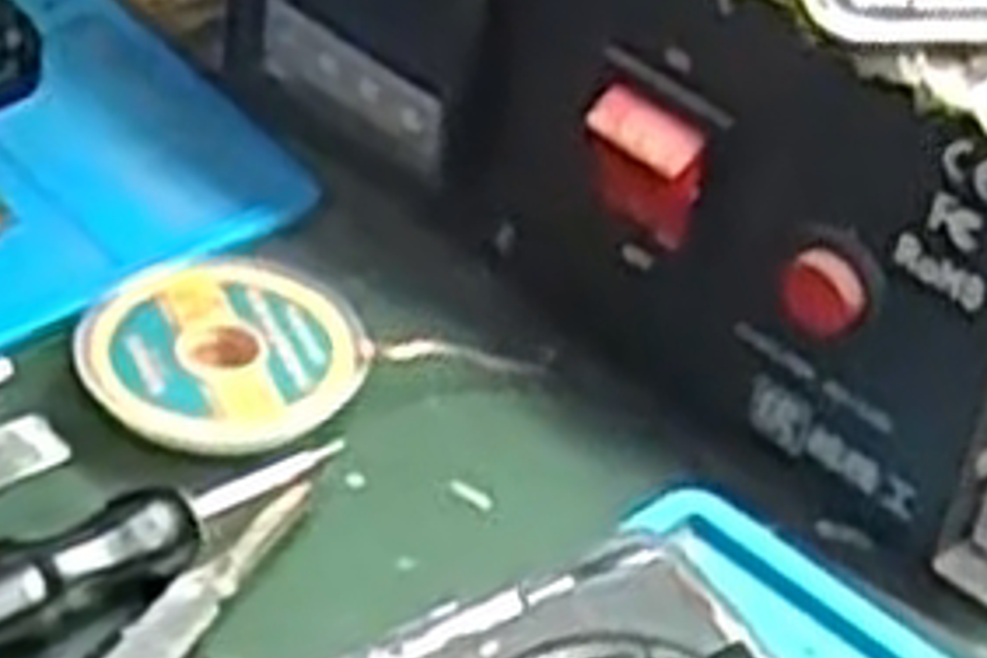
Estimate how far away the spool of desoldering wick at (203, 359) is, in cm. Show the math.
Endpoints: (70, 359), (372, 359)
Physical span ≈ 4.9 cm
Span in pixels = 372 − 70 = 302 px
Focal length ≈ 2460 px
Distance from the camera = focal length × physical span ÷ span in pixels = 2460 × 4.9 ÷ 302 = 39.9 cm
